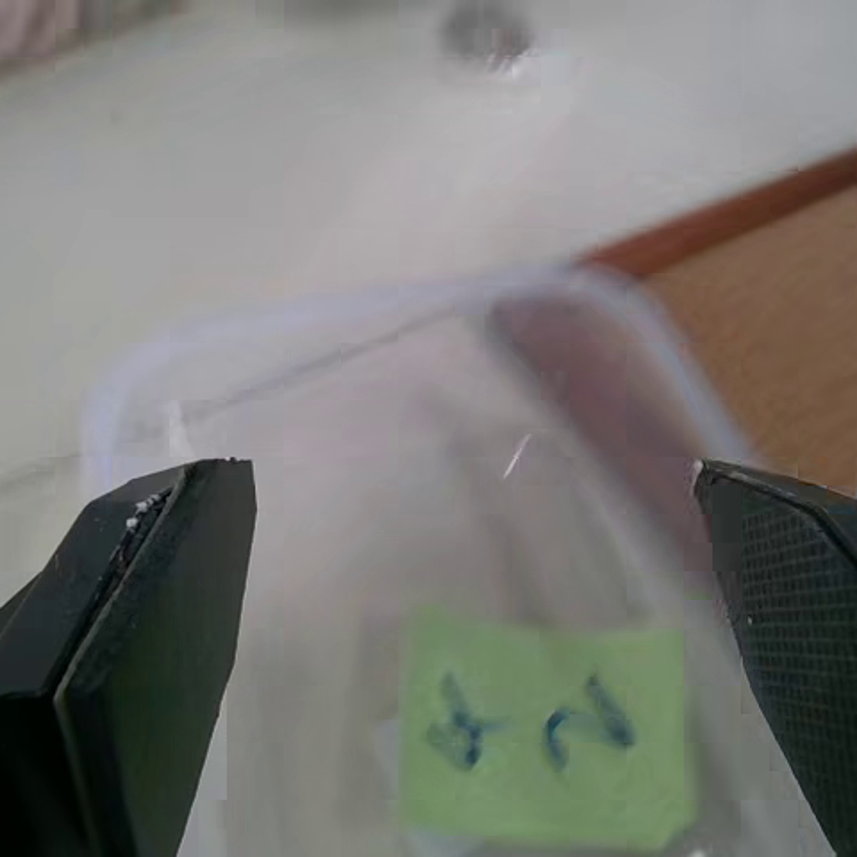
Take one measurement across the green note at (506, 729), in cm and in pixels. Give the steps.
Real span ~ 7.5 cm
Edge pixels: (402, 721), (692, 745)
Span in the image = sqrt((692 - 402)**2 + (745 - 721)**2) = 291 px
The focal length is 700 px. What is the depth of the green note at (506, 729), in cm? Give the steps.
Distance from the camera = focal length * real span / span in the image = 700 * 7.5 / 291 = 18.0 cm
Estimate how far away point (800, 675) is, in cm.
7.6
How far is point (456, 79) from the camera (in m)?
0.38
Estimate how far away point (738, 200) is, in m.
0.32
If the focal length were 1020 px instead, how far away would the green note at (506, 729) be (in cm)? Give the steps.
Distance from the camera = focal length * real span / span in the image = 1020 * 7.5 / 291 = 26.3 cm
